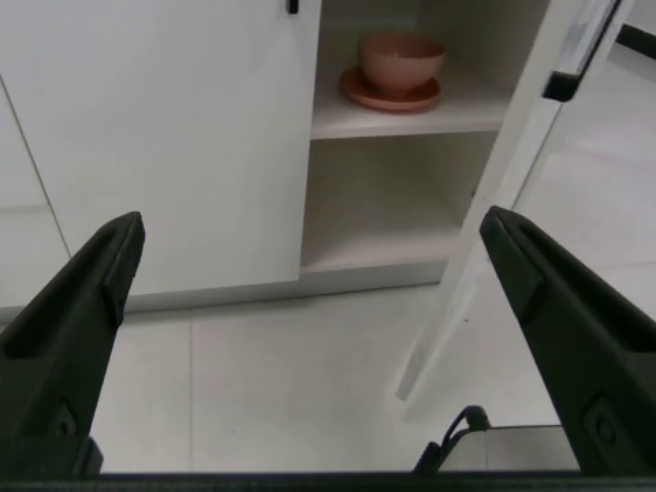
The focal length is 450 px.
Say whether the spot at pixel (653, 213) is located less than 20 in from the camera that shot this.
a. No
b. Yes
a

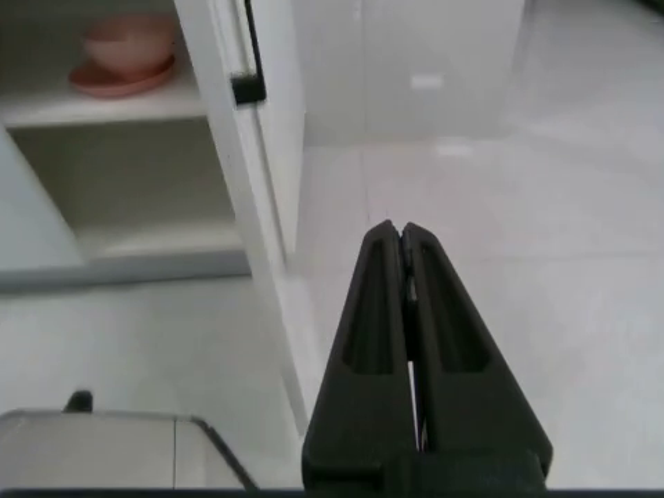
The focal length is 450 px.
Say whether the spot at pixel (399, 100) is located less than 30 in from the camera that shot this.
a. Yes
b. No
b

